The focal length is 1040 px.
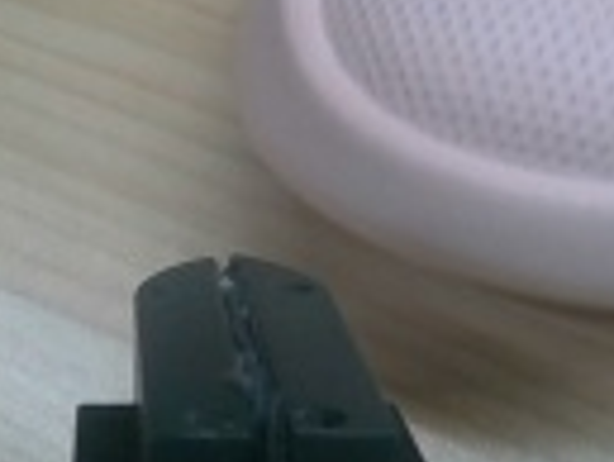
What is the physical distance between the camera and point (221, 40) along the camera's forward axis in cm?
18.6

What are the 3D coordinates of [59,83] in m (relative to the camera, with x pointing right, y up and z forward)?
(-0.044, 0.026, 0.181)

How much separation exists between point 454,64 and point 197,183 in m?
0.055

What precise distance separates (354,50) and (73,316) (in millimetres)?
59

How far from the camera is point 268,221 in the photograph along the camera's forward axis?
0.166 meters

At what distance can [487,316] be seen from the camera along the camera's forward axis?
0.516 feet

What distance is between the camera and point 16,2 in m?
0.191

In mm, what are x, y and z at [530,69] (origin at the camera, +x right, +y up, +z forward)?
(25, 19, 128)

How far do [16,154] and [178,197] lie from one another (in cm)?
3.0

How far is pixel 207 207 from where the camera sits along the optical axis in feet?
0.548

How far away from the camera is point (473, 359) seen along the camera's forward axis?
153 millimetres

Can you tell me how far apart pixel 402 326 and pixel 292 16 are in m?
0.048

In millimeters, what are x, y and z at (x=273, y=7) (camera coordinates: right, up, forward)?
(-5, 30, 141)

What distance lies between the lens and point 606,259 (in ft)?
0.405

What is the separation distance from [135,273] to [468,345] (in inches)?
2.00

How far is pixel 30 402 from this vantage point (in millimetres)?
148

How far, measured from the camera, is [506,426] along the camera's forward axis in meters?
0.148
